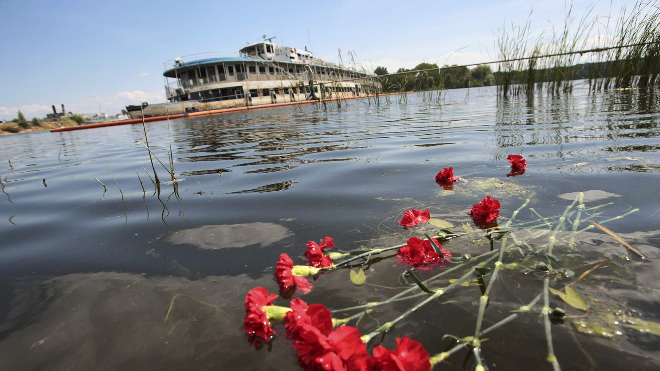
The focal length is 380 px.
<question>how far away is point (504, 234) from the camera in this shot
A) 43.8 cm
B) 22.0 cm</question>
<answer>A)</answer>
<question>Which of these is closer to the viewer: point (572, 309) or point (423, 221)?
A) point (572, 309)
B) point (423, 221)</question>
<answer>A)</answer>
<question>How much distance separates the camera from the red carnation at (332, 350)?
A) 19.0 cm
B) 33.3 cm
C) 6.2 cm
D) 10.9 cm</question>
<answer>B)</answer>
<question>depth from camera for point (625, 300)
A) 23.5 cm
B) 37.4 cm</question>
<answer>B)</answer>
